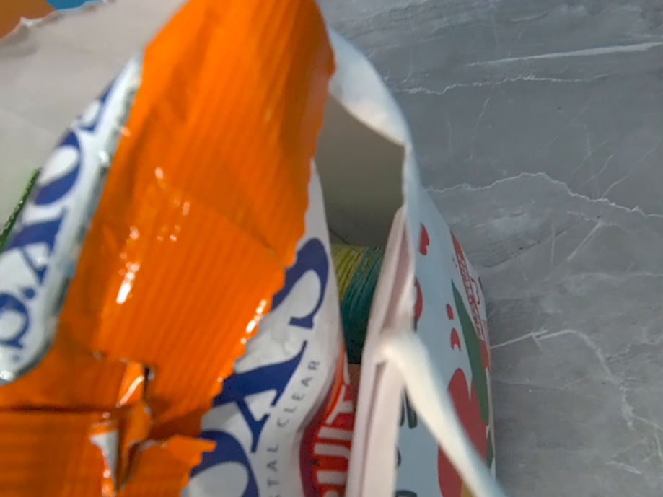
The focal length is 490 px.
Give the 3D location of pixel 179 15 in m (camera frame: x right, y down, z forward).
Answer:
(-0.020, -0.028, 0.067)

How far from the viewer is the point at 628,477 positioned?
250 millimetres

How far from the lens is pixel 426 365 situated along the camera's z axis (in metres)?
0.08

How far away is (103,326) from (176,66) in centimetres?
3.3

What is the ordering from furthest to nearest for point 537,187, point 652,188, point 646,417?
point 537,187 → point 652,188 → point 646,417

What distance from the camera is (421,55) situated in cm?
42.9

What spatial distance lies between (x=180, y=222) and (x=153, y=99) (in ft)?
0.05

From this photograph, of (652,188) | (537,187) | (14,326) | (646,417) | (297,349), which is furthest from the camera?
(537,187)

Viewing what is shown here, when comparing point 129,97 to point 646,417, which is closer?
point 129,97

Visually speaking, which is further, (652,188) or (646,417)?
(652,188)

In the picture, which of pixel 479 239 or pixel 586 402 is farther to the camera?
pixel 479 239

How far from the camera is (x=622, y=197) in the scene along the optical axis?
0.31m

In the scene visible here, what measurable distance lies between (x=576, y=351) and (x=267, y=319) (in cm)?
26.5

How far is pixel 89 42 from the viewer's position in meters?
0.11

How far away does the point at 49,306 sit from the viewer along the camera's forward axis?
0.06 meters

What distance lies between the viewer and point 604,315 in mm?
286

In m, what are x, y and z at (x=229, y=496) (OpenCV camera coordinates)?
(-0.016, 0.037, 0.073)

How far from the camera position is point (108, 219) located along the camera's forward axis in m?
0.06

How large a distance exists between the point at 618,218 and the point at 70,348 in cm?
32.2

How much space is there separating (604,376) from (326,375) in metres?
0.25

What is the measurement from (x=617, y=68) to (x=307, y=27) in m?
0.34

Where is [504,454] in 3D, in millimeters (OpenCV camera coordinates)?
(105, 117, 283)

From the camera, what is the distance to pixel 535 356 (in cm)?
29.6
